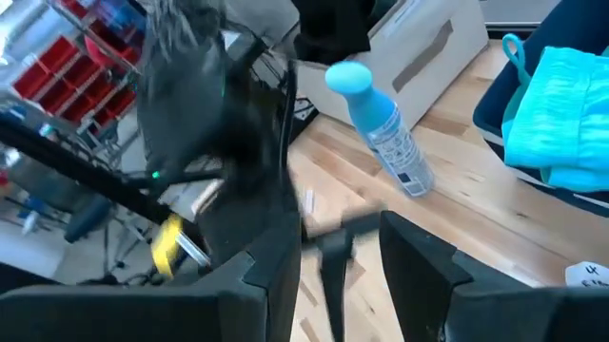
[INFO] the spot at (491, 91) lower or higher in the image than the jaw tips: higher
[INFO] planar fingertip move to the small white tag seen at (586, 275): 26.9 centimeters to the right, 14.7 centimeters down
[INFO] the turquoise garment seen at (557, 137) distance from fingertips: 23.9 centimeters
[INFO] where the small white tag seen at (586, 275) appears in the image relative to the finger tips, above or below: below
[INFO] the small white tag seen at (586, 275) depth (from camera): 30.3 centimeters
